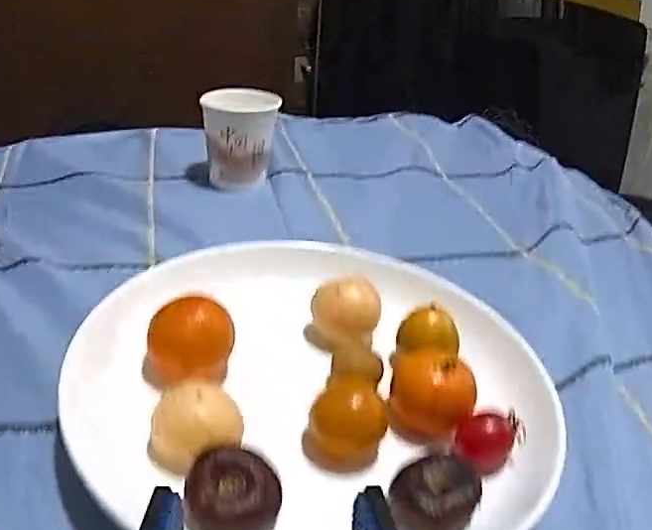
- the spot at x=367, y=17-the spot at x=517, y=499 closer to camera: the spot at x=517, y=499
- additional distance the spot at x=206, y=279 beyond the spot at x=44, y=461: 11 centimeters
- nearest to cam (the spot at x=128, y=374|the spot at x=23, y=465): the spot at x=23, y=465
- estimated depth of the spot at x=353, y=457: 28 centimeters
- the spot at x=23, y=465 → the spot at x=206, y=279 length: 16 centimeters
